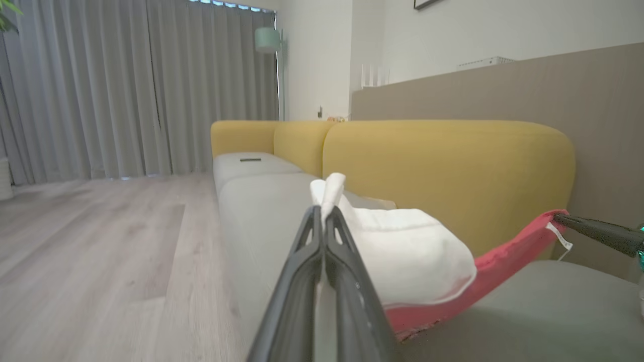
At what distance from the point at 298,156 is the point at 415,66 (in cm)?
101.1

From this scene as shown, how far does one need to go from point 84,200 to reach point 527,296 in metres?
2.954

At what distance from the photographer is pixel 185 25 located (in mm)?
2846

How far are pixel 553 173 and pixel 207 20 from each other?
3.682m

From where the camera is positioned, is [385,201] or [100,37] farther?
[100,37]

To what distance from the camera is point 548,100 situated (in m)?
0.748

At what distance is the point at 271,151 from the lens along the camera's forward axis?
2.693 m

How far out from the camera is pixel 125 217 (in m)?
1.713

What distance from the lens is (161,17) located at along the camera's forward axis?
272.4 centimetres

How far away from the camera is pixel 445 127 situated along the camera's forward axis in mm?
808

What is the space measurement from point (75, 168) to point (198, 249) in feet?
8.922

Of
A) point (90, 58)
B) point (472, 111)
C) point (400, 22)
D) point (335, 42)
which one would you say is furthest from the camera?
point (90, 58)

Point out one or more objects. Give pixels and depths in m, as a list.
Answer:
- garment (417, 251): 0.124 m
- grey sofa seat (528, 311): 0.376 m

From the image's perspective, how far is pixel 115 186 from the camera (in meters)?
2.552

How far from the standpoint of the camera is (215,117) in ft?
10.635

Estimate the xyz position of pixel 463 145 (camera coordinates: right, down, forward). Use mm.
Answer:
(416, -135, 710)

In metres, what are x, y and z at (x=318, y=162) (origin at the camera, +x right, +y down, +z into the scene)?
(-0.023, -0.195, 1.648)

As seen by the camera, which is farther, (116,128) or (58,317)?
(116,128)
